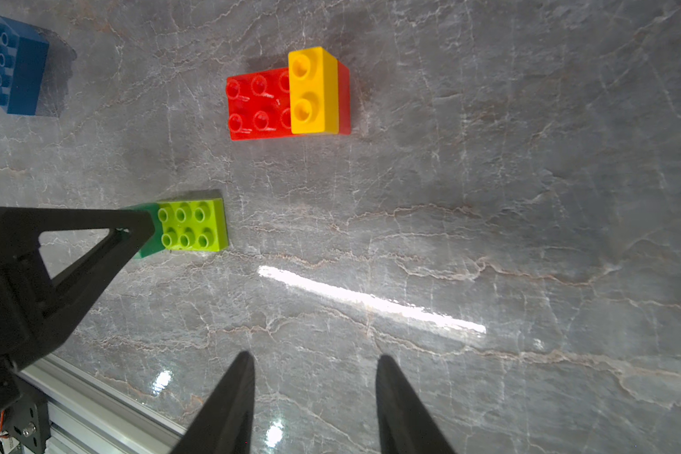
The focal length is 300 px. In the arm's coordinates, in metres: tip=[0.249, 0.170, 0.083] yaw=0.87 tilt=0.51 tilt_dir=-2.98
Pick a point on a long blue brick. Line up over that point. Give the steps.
Long blue brick: pixel (26, 66)
Where the gripper would land: (368, 280)
Offset right in the picture ≈ -0.284 m
Offset up in the picture ≈ 0.128 m
Picture right, in the arm's axes = (cos(yaw), sin(yaw)) = (cos(0.87), sin(0.87)) = (0.645, 0.764)
Picture up, in the arm's axes = (-sin(yaw), cos(yaw)) = (-0.764, 0.645)
Move = offset right · picture right + offset up · picture up = -0.284 · (0.645, 0.764) + 0.128 · (-0.764, 0.645) = (-0.281, -0.134) m
New position = tip + move = (0.249, 0.170) + (-0.281, -0.134) = (-0.032, 0.036) m
Length of the move = √((-0.281)² + (-0.134)²) = 0.311 m
Already lined up (within 0.02 m)? 0.311 ≥ 0.02, so no
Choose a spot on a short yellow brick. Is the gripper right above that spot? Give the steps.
Short yellow brick: pixel (312, 90)
Where the gripper would land: (368, 280)
Offset right in the picture ≈ -0.017 m
Offset up in the picture ≈ 0.089 m
Picture right, in the arm's axes = (cos(yaw), sin(yaw)) = (cos(0.87), sin(0.87)) = (0.645, 0.764)
Picture up, in the arm's axes = (-sin(yaw), cos(yaw)) = (-0.764, 0.645)
Move = offset right · picture right + offset up · picture up = -0.017 · (0.645, 0.764) + 0.089 · (-0.764, 0.645) = (-0.079, 0.044) m
New position = tip + move = (0.249, 0.170) + (-0.079, 0.044) = (0.170, 0.214) m
Length of the move = √((-0.079)² + 0.044²) = 0.090 m
Lined up (within 0.02 m)? 0.090 ≥ 0.02, so no
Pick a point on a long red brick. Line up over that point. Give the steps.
Long red brick: pixel (259, 101)
Where the gripper would land: (368, 280)
Offset right in the picture ≈ -0.056 m
Offset up in the picture ≈ 0.089 m
Picture right, in the arm's axes = (cos(yaw), sin(yaw)) = (cos(0.87), sin(0.87)) = (0.645, 0.764)
Picture up, in the arm's axes = (-sin(yaw), cos(yaw)) = (-0.764, 0.645)
Move = offset right · picture right + offset up · picture up = -0.056 · (0.645, 0.764) + 0.089 · (-0.764, 0.645) = (-0.104, 0.015) m
New position = tip + move = (0.249, 0.170) + (-0.104, 0.015) = (0.145, 0.185) m
Length of the move = √((-0.104)² + 0.015²) = 0.105 m
Already lined up (within 0.02 m)? 0.105 ≥ 0.02, so no
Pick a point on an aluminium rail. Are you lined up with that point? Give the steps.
Aluminium rail: pixel (99, 423)
Where the gripper would land: (368, 280)
Offset right in the picture ≈ -0.259 m
Offset up in the picture ≈ -0.180 m
Picture right, in the arm's axes = (cos(yaw), sin(yaw)) = (cos(0.87), sin(0.87)) = (0.645, 0.764)
Picture up, in the arm's axes = (-sin(yaw), cos(yaw)) = (-0.764, 0.645)
Move = offset right · picture right + offset up · picture up = -0.259 · (0.645, 0.764) + (-0.180) · (-0.764, 0.645) = (-0.030, -0.314) m
New position = tip + move = (0.249, 0.170) + (-0.030, -0.314) = (0.219, -0.144) m
Length of the move = √((-0.030)² + (-0.314)²) = 0.315 m
Lined up (within 0.02 m)? 0.315 ≥ 0.02, so no
